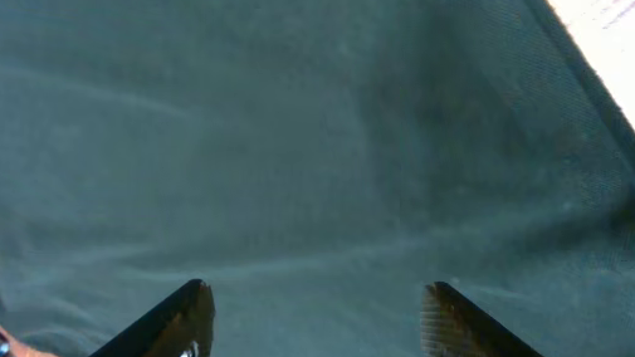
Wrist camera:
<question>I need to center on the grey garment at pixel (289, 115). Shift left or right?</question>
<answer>That's left.</answer>
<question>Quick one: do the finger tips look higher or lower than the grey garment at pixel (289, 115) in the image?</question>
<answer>The finger tips are lower in the image.</answer>
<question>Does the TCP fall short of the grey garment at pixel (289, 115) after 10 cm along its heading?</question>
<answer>no</answer>
